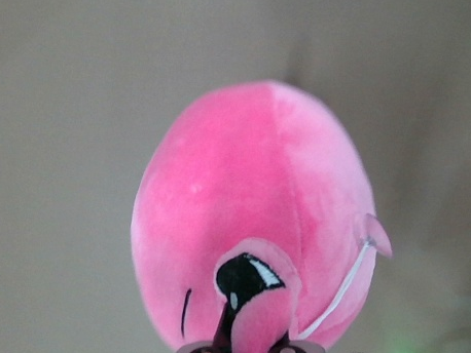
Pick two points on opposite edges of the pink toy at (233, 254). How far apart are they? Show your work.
Real span: about 12.0 cm
Edges: (160, 333), (346, 133)
Span in pixels = sqrt((346 - 160)^2 + (333 - 133)^2) = 273 px
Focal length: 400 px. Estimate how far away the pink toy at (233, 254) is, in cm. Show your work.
Distance from the camera = focal length * real span / span in pixels = 400 * 12.0 / 273 = 17.6 cm
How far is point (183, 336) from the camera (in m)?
0.158
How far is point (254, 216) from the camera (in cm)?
16.5
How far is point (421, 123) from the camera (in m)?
0.612
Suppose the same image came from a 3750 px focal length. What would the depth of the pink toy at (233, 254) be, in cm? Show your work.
Distance from the camera = focal length * real span / span in pixels = 3750 * 12.0 / 273 = 164.8 cm
